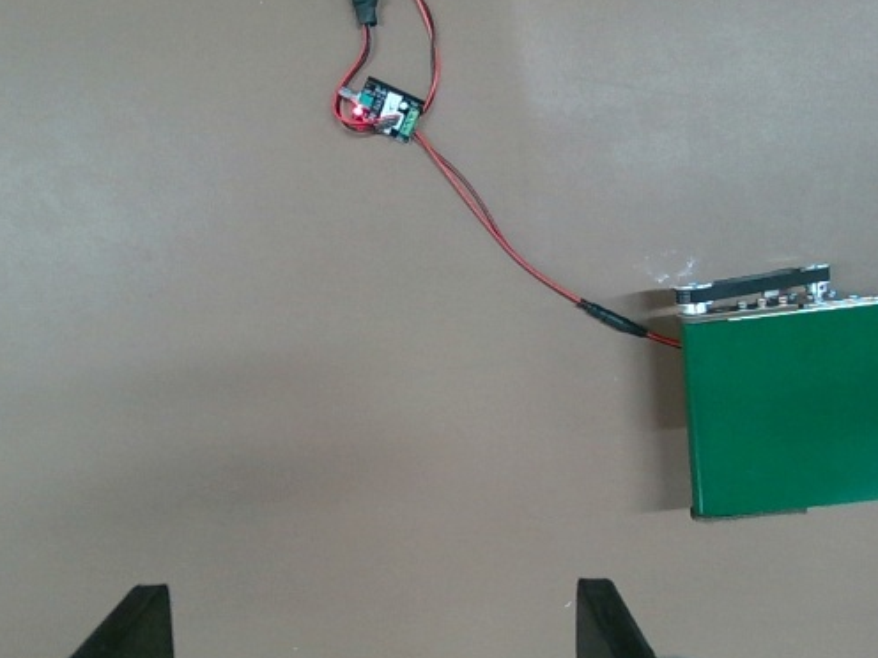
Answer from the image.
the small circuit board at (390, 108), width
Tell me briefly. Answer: The real width of the small circuit board at (390, 108) is roughly 0.035 m.
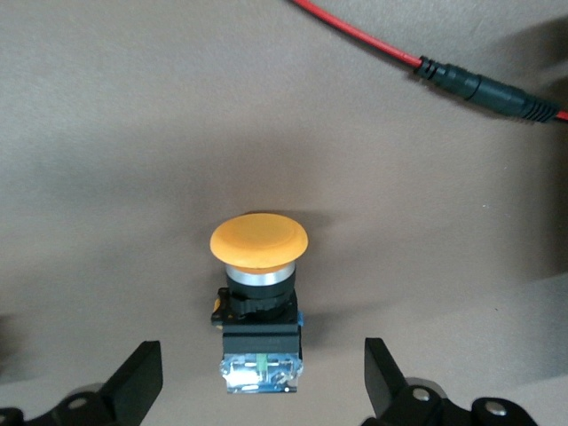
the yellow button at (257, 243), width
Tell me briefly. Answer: The real width of the yellow button at (257, 243) is roughly 0.038 m.
